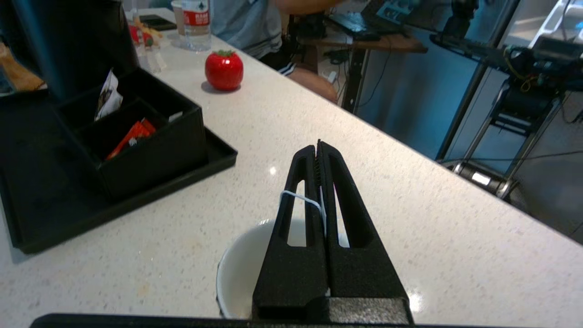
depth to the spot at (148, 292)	26cm
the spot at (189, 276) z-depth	27cm
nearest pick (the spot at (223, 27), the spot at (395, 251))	the spot at (395, 251)
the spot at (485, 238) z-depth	32cm
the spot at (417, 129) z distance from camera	158cm
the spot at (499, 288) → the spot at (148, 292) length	32cm
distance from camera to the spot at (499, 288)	28cm
